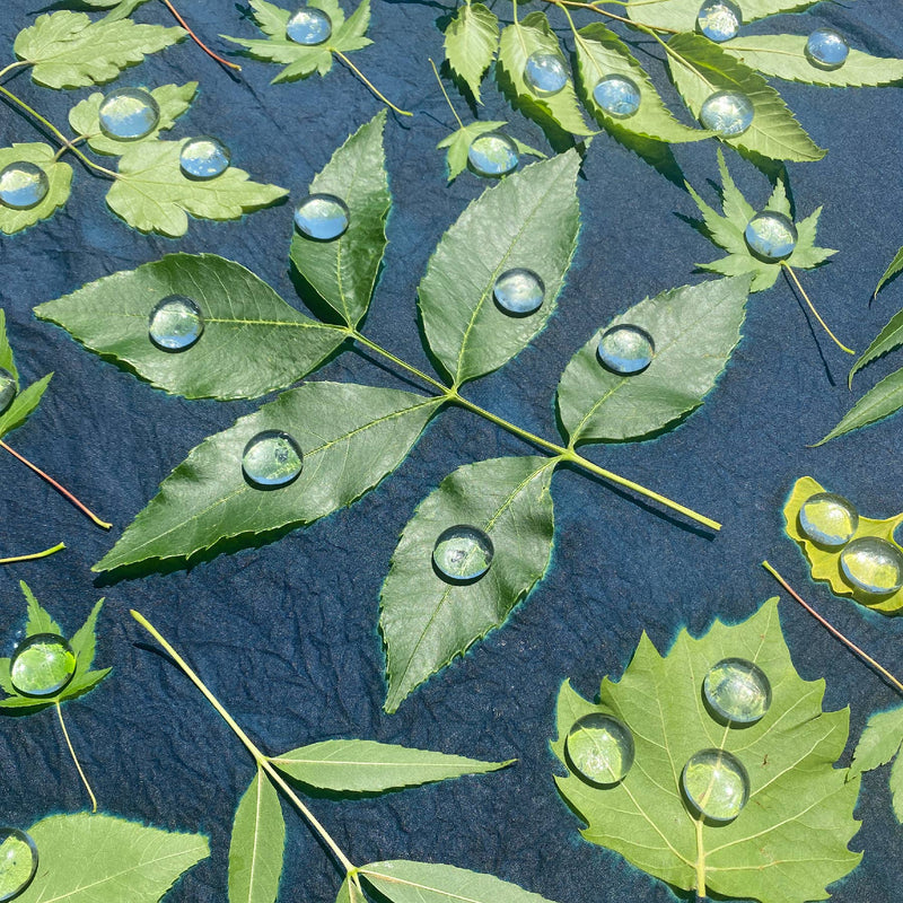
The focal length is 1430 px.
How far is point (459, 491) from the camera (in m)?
0.43
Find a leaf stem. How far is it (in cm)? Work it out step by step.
Pixel: (248, 745)
Edges: (133, 610), (354, 869)
Apparent size = sqrt((354 - 133)^2 + (869 - 610)^2) = 340 px
Physical size: about 9.8 cm
Depth = focal length * physical size / apparent size = 1430 * 9.8 / 340 = 41.2 cm
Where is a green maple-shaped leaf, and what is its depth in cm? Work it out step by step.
Pixel: (87, 46)
Edges: (17, 53), (184, 35)
Apparent size = sqrt((184 - 17)^2 + (53 - 35)^2) = 168 px
Physical size: about 5.8 cm
Depth = focal length * physical size / apparent size = 1430 * 5.8 / 168 = 49.4 cm
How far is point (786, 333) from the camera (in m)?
0.47
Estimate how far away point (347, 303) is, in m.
0.45
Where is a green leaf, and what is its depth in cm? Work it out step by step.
Pixel: (321, 488)
Edges: (97, 566), (439, 400)
Apparent size = sqrt((439 - 97)^2 + (566 - 400)^2) = 380 px
Physical size: about 11.3 cm
Depth = focal length * physical size / apparent size = 1430 * 11.3 / 380 = 42.5 cm
